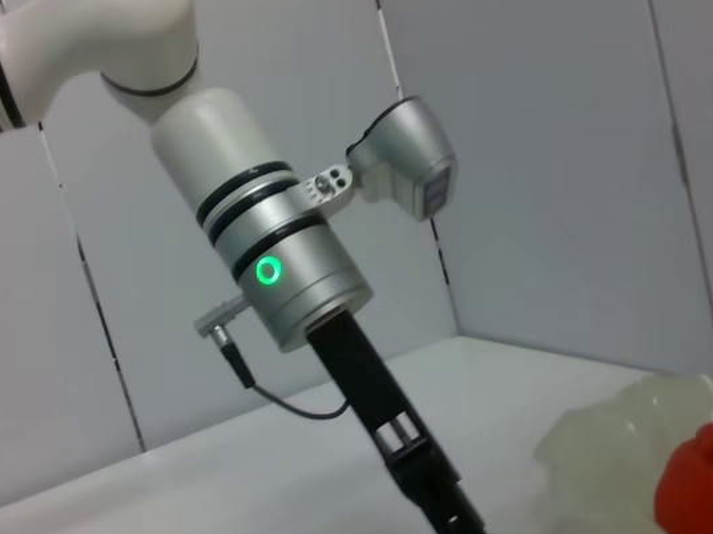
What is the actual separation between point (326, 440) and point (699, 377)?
0.35 metres

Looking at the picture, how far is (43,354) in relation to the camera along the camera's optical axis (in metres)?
0.83

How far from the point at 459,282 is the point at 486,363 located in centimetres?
12.7

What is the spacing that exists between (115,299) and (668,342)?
0.55m

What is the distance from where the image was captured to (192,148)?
15.67 inches

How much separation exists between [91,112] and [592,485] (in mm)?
612

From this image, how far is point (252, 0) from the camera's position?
0.89m

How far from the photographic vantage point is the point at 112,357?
859 millimetres

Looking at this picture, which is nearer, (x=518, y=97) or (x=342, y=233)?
(x=518, y=97)

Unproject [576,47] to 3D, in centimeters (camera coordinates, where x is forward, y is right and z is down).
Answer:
(66.8, 18.0, -18.0)

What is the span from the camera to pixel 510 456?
0.61 metres

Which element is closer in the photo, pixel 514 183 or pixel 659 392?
pixel 659 392

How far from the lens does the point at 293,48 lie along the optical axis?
904mm

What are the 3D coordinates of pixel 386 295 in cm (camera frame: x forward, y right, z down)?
(96.1, 3.6, 3.4)

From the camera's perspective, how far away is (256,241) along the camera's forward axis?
384mm

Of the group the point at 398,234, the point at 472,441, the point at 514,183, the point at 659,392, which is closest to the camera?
the point at 659,392

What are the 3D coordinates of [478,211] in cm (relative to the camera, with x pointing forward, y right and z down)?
(86.8, 13.1, -5.9)

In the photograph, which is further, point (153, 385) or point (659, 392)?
point (153, 385)

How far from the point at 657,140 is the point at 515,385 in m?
0.26

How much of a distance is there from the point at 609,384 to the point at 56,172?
22.64 inches

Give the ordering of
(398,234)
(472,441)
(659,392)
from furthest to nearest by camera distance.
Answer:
(398,234), (472,441), (659,392)

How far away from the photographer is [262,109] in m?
0.90

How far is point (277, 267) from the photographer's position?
14.99 inches
